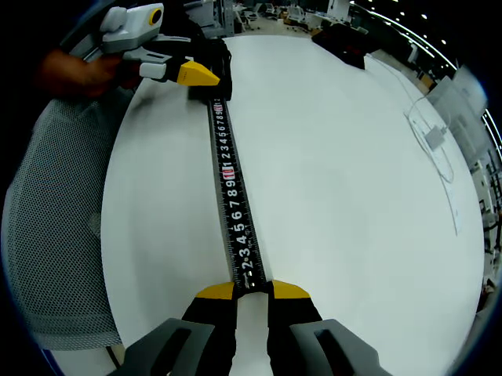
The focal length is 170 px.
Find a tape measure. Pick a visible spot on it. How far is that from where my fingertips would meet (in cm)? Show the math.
Where the fingertips would meet: at (258, 273), depth ≈ 12.5 cm
Tape measure: at (239, 234), depth ≈ 12.1 cm
Forward = object depth - fingertip depth = 12.1 - 12.5 = -0.4 cm
Right of the fingertips ≈ -1.4 cm
Down from the fingertips ≈ -3.4 cm
Distance = √(forward² + right² + down²) = √((-0.4)² + (-1.4)² + (-3.4)²) = 3.7 cm
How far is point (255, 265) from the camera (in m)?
0.11
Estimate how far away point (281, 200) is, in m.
0.15
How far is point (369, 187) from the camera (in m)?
0.15
